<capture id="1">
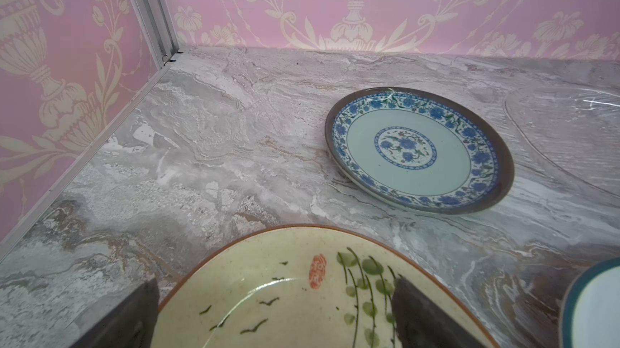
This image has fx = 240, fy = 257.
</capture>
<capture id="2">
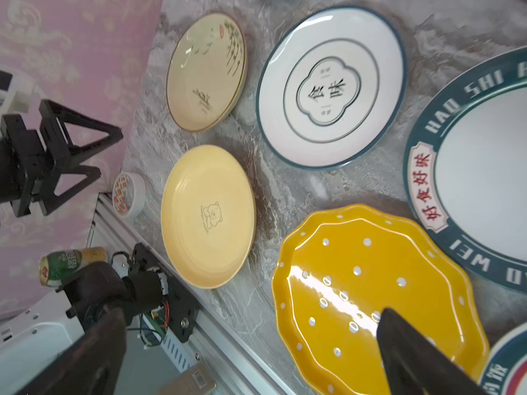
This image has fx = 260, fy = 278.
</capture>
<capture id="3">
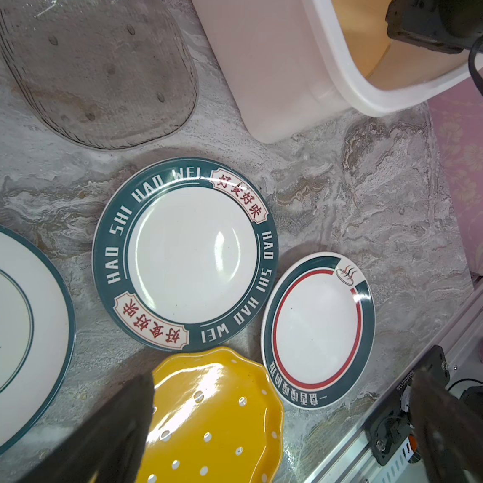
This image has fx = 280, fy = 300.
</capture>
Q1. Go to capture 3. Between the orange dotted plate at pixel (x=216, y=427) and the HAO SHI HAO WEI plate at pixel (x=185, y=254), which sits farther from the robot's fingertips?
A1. The orange dotted plate

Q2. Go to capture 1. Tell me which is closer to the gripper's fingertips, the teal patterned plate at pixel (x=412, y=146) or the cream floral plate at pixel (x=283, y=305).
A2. The cream floral plate

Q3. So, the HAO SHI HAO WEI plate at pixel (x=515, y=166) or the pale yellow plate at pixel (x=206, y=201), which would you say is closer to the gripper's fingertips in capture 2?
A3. The HAO SHI HAO WEI plate

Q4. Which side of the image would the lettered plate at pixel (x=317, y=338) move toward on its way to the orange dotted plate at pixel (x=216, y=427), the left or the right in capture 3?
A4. Left

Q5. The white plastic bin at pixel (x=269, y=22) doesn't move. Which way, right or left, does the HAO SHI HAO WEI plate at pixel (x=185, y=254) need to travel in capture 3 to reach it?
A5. Right

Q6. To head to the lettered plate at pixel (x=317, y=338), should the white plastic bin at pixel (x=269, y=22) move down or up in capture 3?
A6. Down

